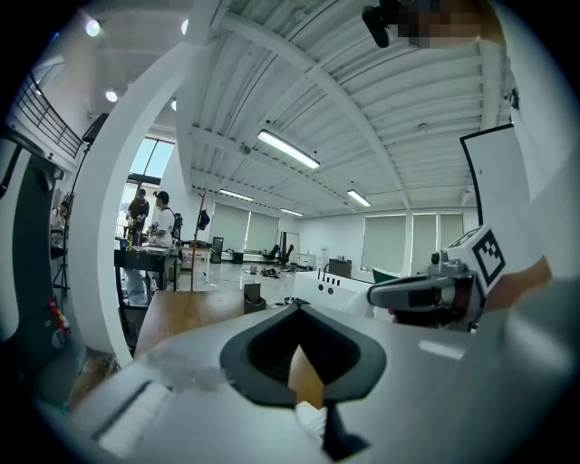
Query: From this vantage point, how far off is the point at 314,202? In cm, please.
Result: Its depth is about 495.9 cm.
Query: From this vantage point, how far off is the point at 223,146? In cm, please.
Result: Its depth is about 204.3 cm.
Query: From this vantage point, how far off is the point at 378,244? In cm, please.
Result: Its depth is about 420.2 cm.
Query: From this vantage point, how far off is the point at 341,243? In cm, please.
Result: Its depth is about 481.3 cm.
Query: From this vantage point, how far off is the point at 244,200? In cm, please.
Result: Its depth is about 470.5 cm.
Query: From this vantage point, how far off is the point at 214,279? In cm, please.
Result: Its depth is about 296.1 cm.
